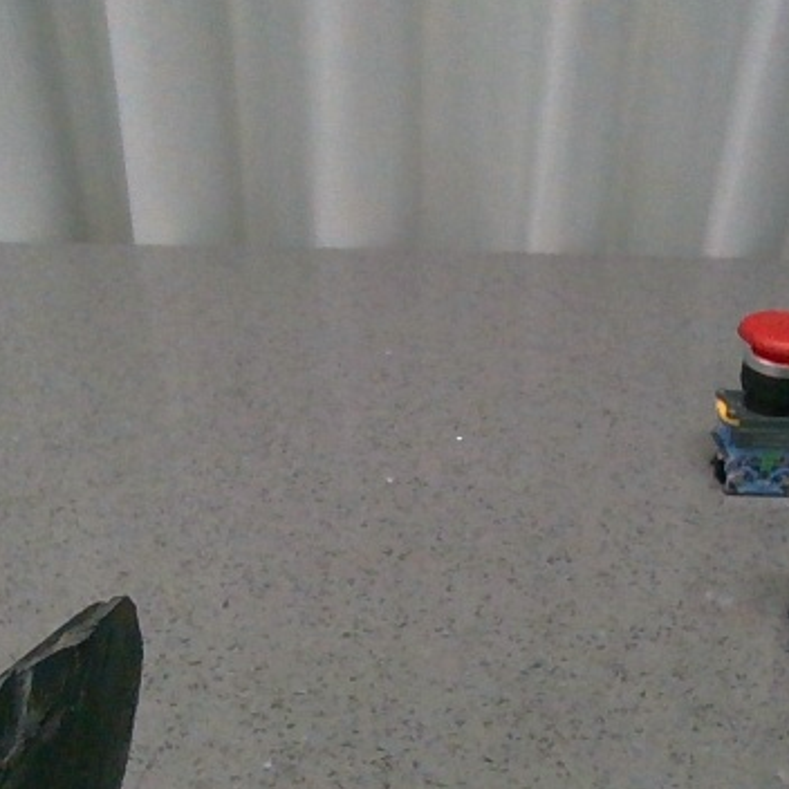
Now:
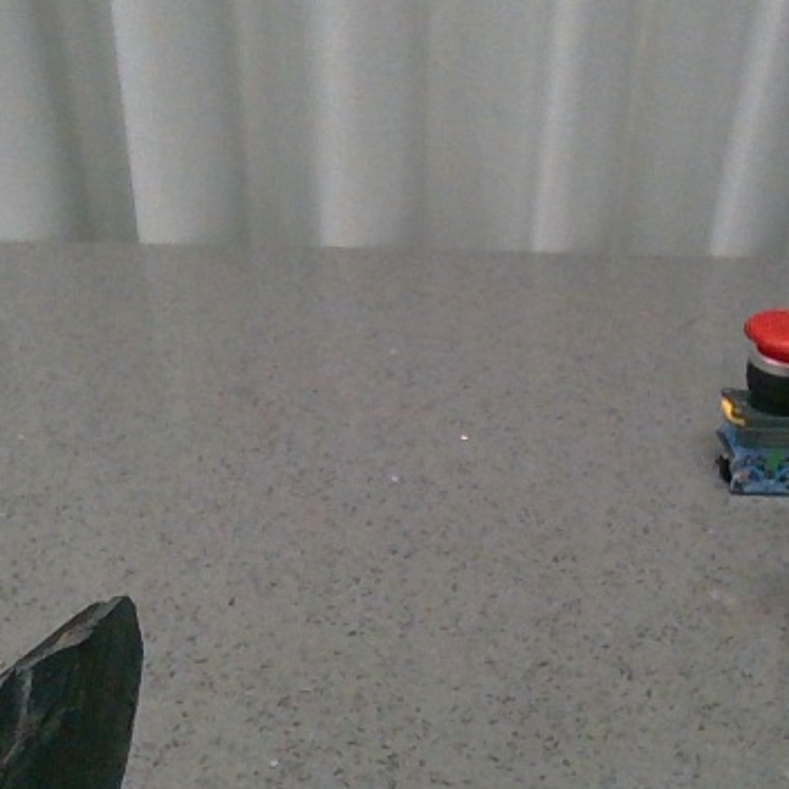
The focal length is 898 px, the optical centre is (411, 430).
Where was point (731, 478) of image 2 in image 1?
[726, 479]
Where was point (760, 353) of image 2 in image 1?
[755, 354]
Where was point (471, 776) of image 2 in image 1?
[465, 778]
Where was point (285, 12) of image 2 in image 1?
[280, 13]
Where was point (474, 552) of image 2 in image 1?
[468, 553]
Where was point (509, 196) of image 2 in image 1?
[505, 196]
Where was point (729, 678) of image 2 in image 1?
[723, 678]
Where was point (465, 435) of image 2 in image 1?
[460, 437]
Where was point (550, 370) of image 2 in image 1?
[545, 371]
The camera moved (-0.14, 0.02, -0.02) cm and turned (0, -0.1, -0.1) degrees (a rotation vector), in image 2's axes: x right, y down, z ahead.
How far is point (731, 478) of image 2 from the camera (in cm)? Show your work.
Match in image 1: (726, 479)
Lens distortion: small
With the camera's turn undone = (726, 479) rotated by (0, 0.1, 0.1) degrees = (728, 480)
Disparity in x = 728 - 731 = -3 px, too small to triangulate
Estimated depth: about 39.3 cm
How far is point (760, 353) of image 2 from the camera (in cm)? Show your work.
Match in image 1: (755, 354)
Lens distortion: small
With the camera's turn undone = (755, 354) rotated by (0, 0.1, 0.1) degrees = (757, 355)
Disparity in x = 757 - 760 = -3 px, too small to triangulate
Estimated depth: about 36.9 cm
